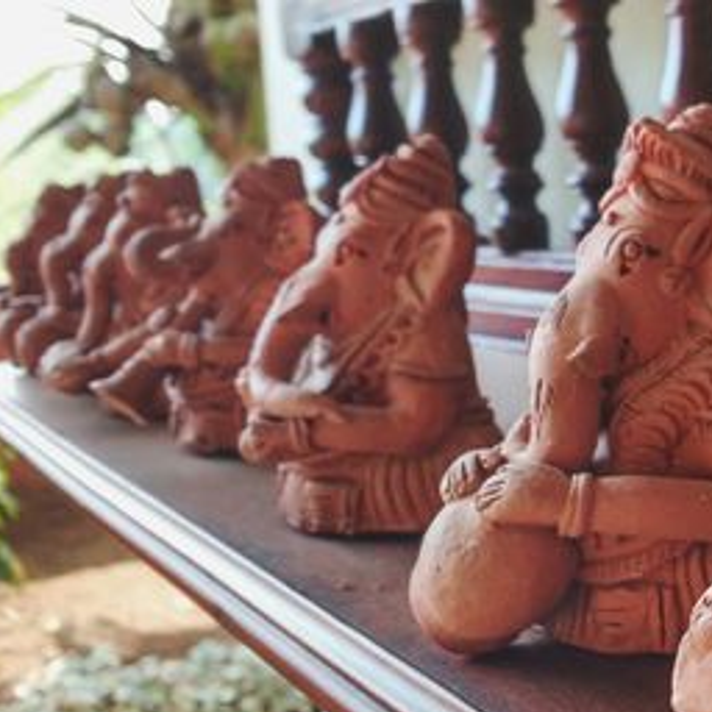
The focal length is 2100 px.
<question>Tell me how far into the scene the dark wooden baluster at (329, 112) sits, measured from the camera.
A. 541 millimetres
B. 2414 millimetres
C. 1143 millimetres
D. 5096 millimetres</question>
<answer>C</answer>
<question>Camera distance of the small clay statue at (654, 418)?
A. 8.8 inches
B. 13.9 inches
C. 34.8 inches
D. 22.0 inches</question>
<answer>D</answer>
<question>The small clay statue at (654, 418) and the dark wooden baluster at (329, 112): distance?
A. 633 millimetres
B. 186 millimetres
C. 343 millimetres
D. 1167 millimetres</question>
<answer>A</answer>
